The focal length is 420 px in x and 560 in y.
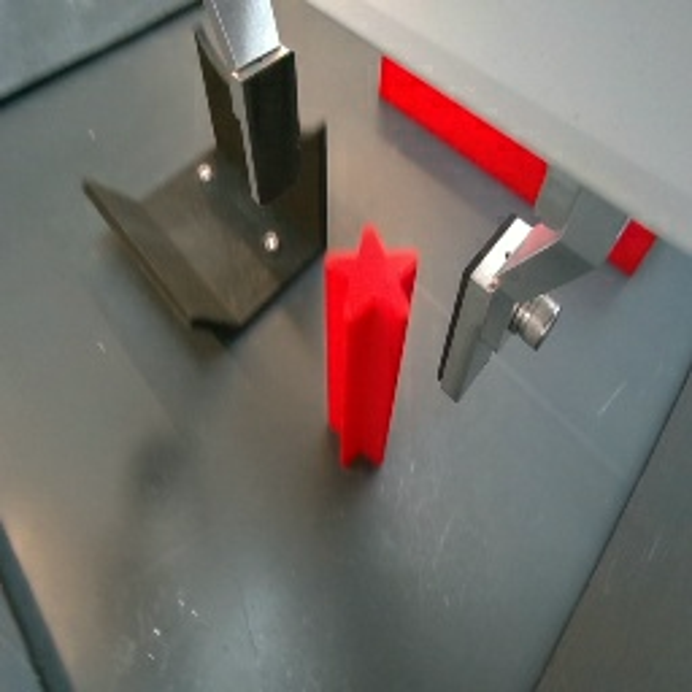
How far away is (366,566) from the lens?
0.675 feet

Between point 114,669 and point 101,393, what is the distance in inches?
4.40

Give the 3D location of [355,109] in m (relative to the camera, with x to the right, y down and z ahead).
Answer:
(0.015, -0.153, 0.363)

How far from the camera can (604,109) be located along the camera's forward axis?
6.5cm

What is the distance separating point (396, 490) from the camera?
22.2 centimetres

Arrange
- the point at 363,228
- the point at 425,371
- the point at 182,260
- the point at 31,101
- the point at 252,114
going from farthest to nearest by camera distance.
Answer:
the point at 31,101, the point at 363,228, the point at 182,260, the point at 425,371, the point at 252,114

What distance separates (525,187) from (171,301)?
0.833ft

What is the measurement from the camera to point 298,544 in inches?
8.26

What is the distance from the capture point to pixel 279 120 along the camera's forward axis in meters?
0.143

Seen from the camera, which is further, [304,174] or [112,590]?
[304,174]

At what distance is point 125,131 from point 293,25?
186 millimetres

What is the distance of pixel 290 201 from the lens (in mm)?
287

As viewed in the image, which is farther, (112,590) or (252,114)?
(112,590)

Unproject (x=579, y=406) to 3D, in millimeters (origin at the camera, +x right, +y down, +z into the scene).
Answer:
(140, 27, 243)

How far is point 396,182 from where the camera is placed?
323mm

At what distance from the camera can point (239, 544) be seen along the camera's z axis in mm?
210

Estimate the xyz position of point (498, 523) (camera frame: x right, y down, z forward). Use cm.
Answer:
(8.2, 6.8, 21.4)

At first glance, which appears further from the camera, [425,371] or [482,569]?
[425,371]

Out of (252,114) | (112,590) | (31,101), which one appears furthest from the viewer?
(31,101)

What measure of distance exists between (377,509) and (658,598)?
122mm

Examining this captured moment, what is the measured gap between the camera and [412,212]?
12.18 inches

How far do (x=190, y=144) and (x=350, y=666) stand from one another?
0.304 meters

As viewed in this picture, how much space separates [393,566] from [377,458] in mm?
41
